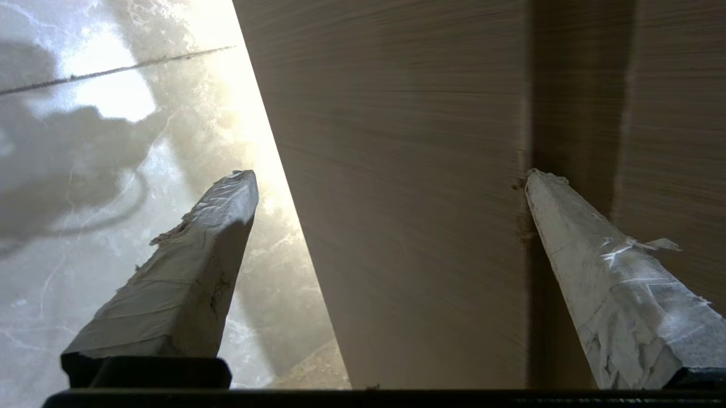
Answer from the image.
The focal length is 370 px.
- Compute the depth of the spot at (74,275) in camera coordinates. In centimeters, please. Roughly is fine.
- 39 centimeters
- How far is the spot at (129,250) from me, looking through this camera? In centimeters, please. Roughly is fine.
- 43 centimeters
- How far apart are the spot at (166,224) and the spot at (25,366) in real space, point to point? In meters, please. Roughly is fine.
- 0.20 meters
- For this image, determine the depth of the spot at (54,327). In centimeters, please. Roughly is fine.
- 39 centimeters
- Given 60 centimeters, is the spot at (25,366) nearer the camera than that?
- yep
